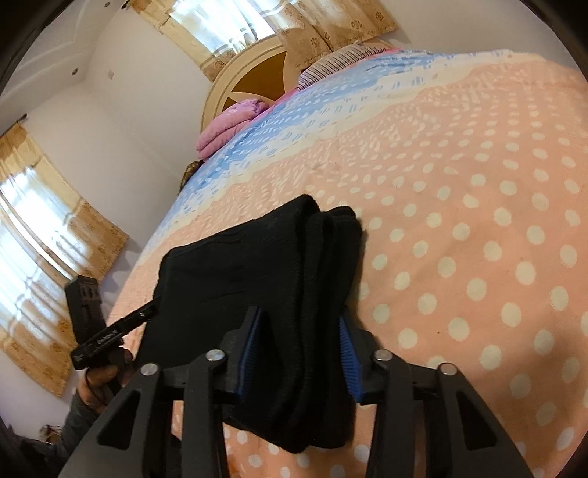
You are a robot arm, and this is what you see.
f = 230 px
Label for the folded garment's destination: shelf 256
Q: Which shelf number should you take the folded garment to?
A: The folded garment should go to shelf 256.
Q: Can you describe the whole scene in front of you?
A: I'm looking across a bed with a peach and blue sheet, where a folded black garment lies between my gripper fingers. At the far end are pink bedding and a curved headboard, with light coming through curtains beyond it. On the left, someone's hand is holding a black device.
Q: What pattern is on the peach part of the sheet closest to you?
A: It has a pattern of pale polka dots.
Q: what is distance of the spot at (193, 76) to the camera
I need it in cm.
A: 141.9
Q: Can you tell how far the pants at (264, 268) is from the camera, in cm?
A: 14.1
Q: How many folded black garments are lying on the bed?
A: There is one folded black garment on the bed.
